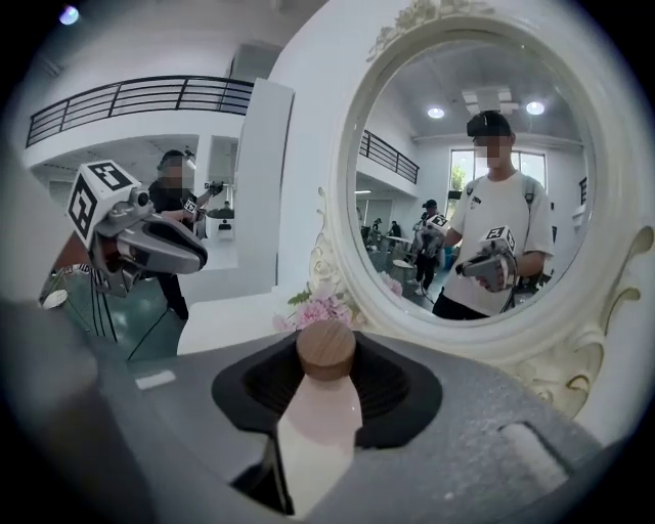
am i right that the point at (337,313) is further from camera than the round wooden cap located at (325,351)
Format: JSON
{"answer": true}
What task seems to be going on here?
Someone seems to be using hand-held grippers to handle an item at a dressing table.
Estimate how far from the lens the point at (264,219) is. [inches] Format: JSON
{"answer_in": 33.8}
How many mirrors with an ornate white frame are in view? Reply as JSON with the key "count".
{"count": 1}
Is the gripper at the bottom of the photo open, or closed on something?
It is closed on an item with a round wooden top.
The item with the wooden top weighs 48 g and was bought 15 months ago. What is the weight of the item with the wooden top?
48 g
